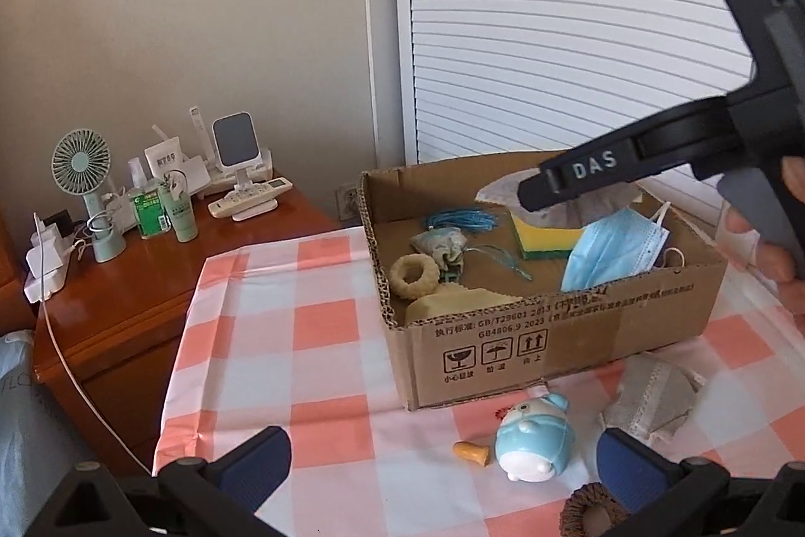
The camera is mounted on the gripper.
Where is the wooden nightstand @ (151, 287) relative to the open brown cardboard box @ (550, 332) in the image, left or right?
=> left
Which way, left or right, should the yellow-and-green sponge @ (544, 239) be dragged across the image to reach the orange-and-white checked cloth @ (335, 350)?
=> left
Camera-relative depth: does the orange-and-white checked cloth @ (335, 350) move closer or farther to get to the wooden nightstand @ (151, 287)?
=> farther
